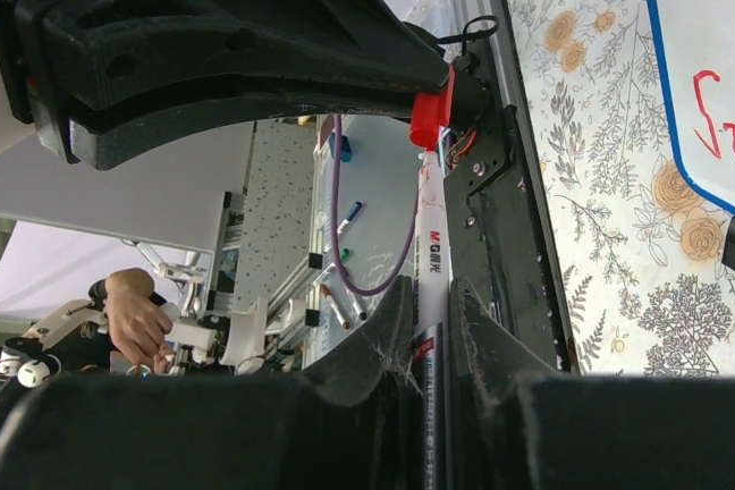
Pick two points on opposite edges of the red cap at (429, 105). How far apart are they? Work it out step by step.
Real size ~ 1.4 cm
Edge pixels: (415, 104), (451, 109)
Size in the image = sqrt((451 - 415)**2 + (109 - 104)**2) = 36 px
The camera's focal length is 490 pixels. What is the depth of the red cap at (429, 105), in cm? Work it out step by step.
Distance from the camera = focal length * real size / size in the image = 490 * 1.4 / 36 = 19.1 cm
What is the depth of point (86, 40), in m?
0.110
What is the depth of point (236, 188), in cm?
239.8
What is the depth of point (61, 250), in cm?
276.6
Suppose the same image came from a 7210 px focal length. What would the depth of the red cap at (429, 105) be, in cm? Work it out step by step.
Distance from the camera = focal length * real size / size in the image = 7210 * 1.4 / 36 = 280.4 cm
